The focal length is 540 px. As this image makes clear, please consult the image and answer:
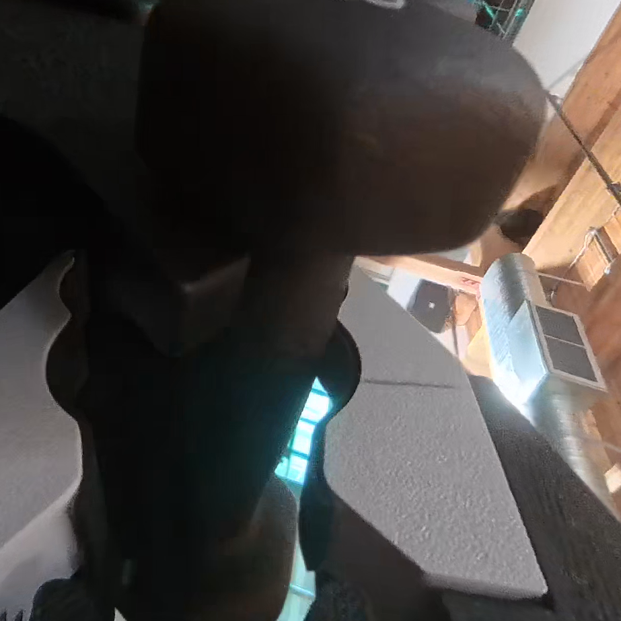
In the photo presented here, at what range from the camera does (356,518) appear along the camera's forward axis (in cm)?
7.1

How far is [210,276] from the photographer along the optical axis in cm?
7.4

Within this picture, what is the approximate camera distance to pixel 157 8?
72 millimetres

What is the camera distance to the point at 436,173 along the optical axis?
68 mm
